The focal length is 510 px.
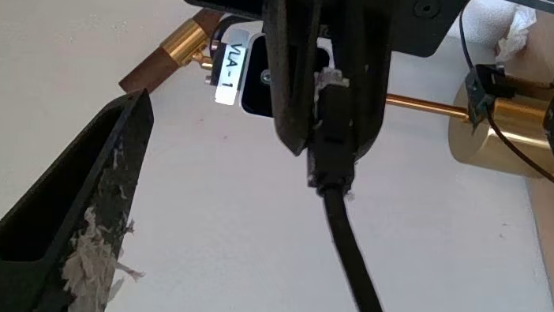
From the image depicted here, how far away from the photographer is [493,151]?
58.3cm

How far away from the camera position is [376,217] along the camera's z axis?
1.947 ft

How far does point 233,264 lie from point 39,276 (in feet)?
1.553

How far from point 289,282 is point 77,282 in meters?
0.465

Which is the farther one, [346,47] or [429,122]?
[429,122]

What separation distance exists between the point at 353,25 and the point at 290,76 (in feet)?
0.103

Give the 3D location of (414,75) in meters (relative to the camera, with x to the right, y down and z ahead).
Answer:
(0.205, -0.120, 0.748)

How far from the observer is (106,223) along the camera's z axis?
97 millimetres

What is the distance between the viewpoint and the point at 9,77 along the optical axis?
0.639m

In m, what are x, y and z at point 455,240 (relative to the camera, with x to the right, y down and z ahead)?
(0.208, 0.098, 0.589)

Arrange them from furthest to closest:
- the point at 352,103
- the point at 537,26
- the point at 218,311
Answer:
1. the point at 537,26
2. the point at 218,311
3. the point at 352,103

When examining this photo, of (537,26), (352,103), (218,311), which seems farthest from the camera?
(537,26)

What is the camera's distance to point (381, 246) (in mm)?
572

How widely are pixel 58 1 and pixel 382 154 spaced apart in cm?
49.5

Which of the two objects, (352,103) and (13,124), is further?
(13,124)

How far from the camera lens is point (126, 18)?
28.53 inches

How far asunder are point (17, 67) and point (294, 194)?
380 mm

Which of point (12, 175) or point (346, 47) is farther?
point (12, 175)

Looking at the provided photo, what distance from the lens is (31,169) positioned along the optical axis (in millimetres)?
570

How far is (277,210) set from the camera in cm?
58.3

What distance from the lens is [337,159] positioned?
0.132 meters

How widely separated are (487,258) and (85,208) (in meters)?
0.574

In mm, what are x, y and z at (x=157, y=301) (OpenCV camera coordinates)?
(-114, 140, 508)
